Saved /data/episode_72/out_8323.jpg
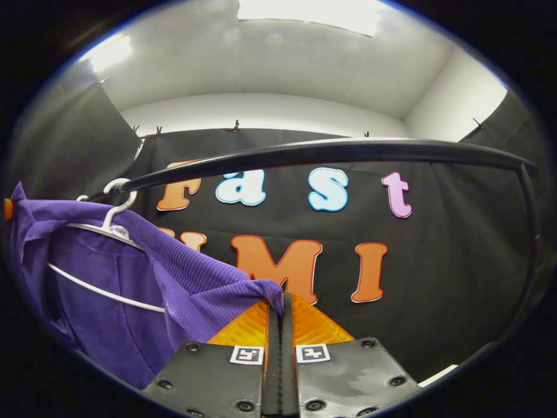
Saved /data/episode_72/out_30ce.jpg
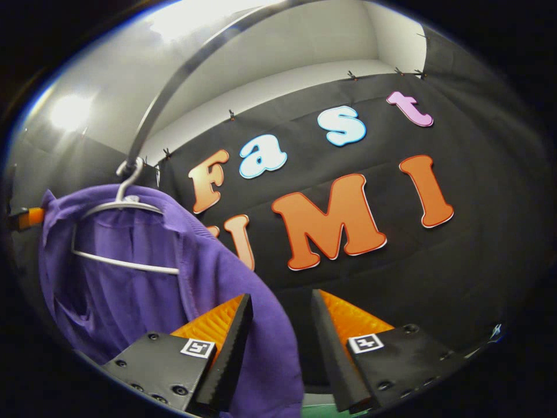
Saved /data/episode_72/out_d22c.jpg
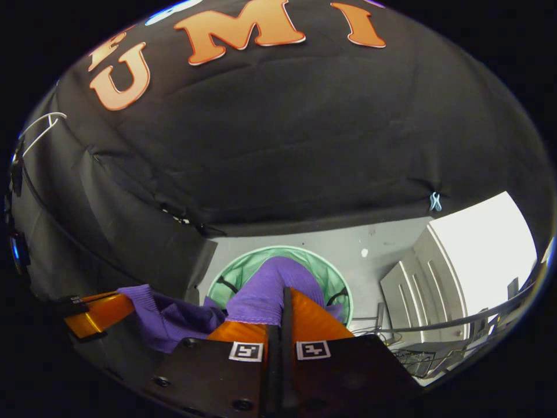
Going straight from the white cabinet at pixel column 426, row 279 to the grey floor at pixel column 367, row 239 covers 0.516 metres.
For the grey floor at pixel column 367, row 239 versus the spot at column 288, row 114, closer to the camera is the spot at column 288, row 114.
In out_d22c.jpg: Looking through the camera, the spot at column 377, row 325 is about 0.520 metres away.
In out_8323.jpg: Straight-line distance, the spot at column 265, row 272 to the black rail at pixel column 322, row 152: 0.677 metres.
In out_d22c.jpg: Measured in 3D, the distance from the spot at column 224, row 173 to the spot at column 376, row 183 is 0.684 metres.
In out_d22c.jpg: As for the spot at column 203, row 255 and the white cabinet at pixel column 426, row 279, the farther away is the spot at column 203, row 255.
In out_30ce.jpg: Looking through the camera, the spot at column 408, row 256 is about 0.480 metres away.
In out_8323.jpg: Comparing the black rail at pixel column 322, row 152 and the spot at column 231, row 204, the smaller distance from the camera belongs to the black rail at pixel column 322, row 152.
